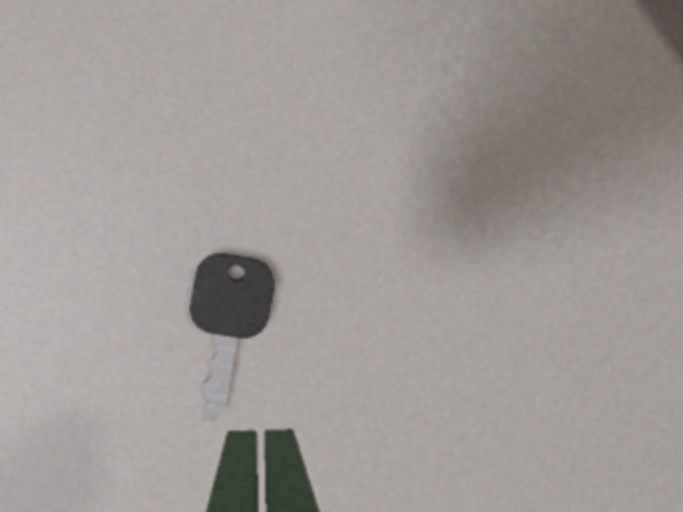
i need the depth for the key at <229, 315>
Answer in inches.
Approximately 9 inches
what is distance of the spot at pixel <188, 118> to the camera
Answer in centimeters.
Approximately 22 centimeters
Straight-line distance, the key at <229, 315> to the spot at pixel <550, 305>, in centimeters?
Approximately 8 centimeters
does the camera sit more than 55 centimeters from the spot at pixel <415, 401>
No
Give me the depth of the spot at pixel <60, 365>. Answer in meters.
Approximately 0.23 meters
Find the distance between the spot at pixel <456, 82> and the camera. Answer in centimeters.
Approximately 23 centimeters
